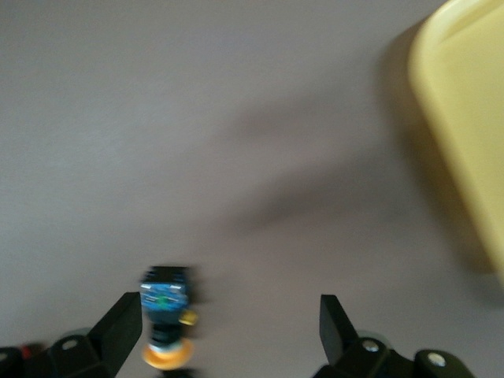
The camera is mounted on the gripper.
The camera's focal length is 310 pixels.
Q: Relative to the yellow-capped button at <165, 315>, is a rightward gripper move in the camera view a move toward or away from it?
1) away from
2) toward
A: 1
Q: If this photo were printed as a transparency, would the yellow tray at <465, 133> appear on the right or left when viewed face-down?
1) left
2) right
A: 1
Q: If you swept your gaze across the photo from one side edge to the other, which edge, left or right, should you start from to reach the yellow-capped button at <165, 315> as early as possible?
1) right
2) left
A: 2
